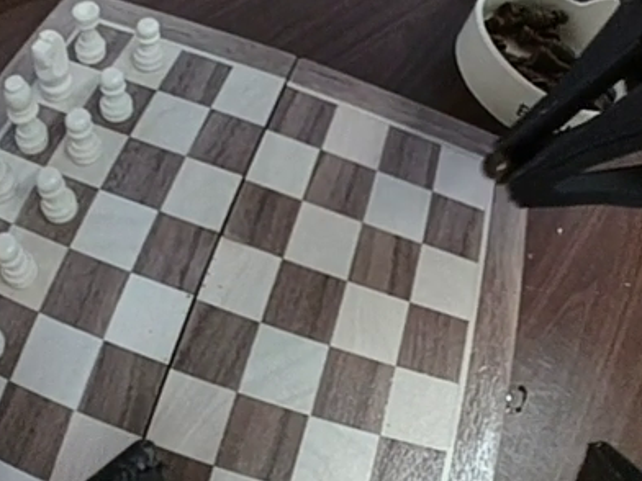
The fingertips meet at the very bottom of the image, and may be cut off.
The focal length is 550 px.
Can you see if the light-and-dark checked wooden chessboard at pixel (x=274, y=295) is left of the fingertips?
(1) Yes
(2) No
1
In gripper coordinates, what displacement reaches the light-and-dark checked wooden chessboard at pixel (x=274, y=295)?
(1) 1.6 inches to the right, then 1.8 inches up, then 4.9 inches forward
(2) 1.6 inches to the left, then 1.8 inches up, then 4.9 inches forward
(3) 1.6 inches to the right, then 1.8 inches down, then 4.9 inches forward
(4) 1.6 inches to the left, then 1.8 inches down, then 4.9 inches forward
4
